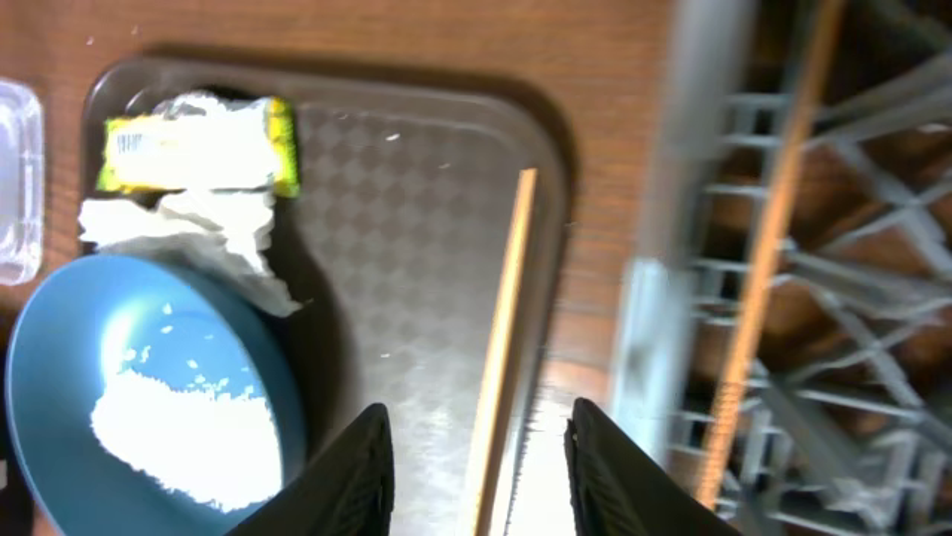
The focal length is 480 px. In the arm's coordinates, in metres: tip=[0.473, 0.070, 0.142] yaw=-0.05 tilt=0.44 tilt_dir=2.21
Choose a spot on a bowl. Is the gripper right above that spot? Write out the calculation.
Bowl: at (124, 313)
Where the gripper would land: (559, 310)
Gap right in the picture ~ -0.264 m
Gap up in the picture ~ -0.015 m
Picture right, in the arm's axes = (cos(yaw), sin(yaw)) = (cos(-0.05), sin(-0.05)) = (0.999, -0.050)
Picture up, in the arm's axes = (-sin(yaw), cos(yaw)) = (0.050, 0.999)
Move = gap right * picture right + gap up * picture up = -0.264 * (0.999, -0.050) + (-0.015) * (0.050, 0.999) = (-0.264, -0.002) m
New position = tip + move = (0.473, 0.070) + (-0.264, -0.002) = (0.209, 0.068) m
Length of the move = sqrt((-0.264)**2 + (-0.002)**2) = 0.264 m
Lined up (within 0.02 m)? 0.264 >= 0.02, so no
